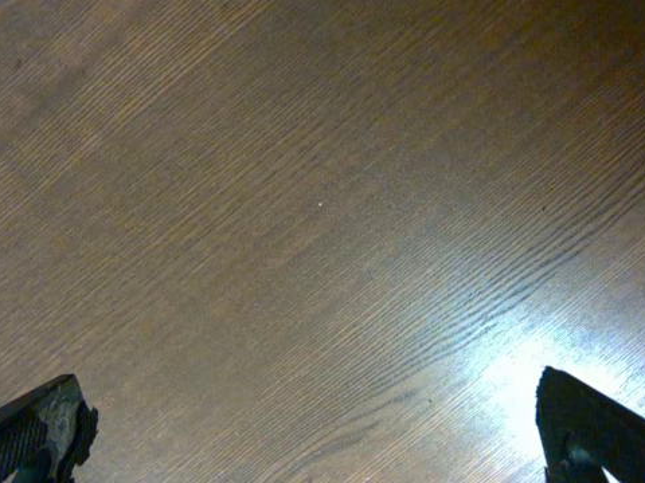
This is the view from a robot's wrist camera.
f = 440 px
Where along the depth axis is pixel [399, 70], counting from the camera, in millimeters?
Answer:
roughly 304 mm
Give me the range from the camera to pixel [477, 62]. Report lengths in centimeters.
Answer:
roughly 31.2 cm
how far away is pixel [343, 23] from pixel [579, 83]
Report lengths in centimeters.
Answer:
roughly 17.5 cm
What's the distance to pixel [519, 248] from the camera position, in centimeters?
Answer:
roughly 32.2 cm
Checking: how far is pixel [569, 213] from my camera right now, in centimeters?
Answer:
roughly 32.6 cm
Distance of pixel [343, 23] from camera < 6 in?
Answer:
no
